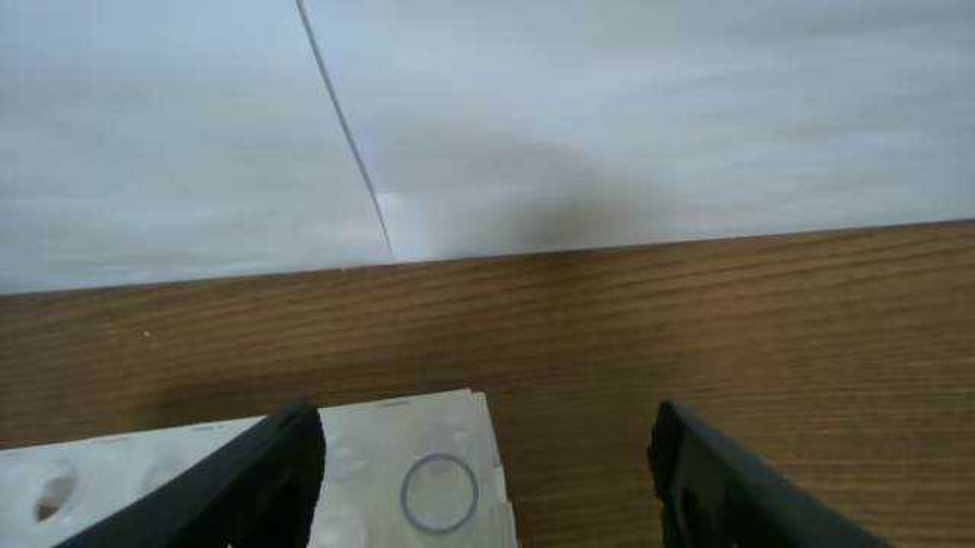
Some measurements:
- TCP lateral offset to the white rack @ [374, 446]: Left: 36 mm
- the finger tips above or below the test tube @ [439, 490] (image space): Above
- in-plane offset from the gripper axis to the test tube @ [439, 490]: Left: 14 mm / down: 51 mm
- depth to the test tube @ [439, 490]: 147 mm
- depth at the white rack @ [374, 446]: 155 mm
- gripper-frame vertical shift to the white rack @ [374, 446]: Down: 46 mm
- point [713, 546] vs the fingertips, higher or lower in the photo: Lower
